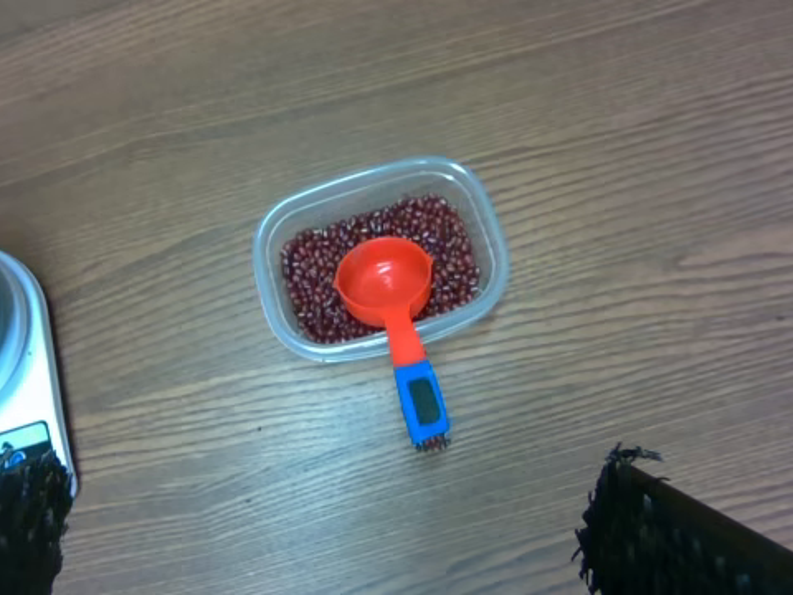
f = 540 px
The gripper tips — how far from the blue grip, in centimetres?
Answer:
21.5 centimeters
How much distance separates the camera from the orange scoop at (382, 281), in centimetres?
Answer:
38.1 centimeters
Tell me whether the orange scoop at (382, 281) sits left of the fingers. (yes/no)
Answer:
no
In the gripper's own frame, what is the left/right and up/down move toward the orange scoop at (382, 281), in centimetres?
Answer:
right 3.1 centimeters; down 7.9 centimeters
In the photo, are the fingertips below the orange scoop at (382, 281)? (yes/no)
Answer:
yes
